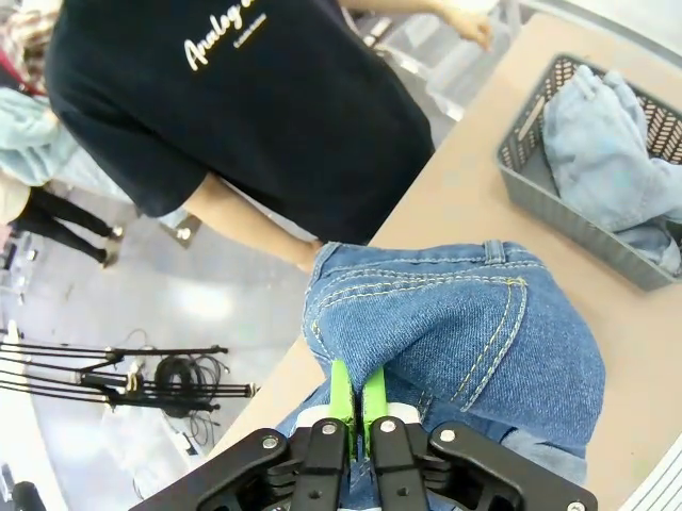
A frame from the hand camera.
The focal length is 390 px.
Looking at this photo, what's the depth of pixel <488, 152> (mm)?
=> 586 millimetres
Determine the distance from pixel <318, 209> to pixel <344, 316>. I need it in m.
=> 0.506 metres
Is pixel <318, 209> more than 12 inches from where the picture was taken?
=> yes
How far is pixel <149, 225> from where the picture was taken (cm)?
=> 235.9 centimetres
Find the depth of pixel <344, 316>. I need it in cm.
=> 14.4 centimetres
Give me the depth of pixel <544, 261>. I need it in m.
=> 0.512 metres
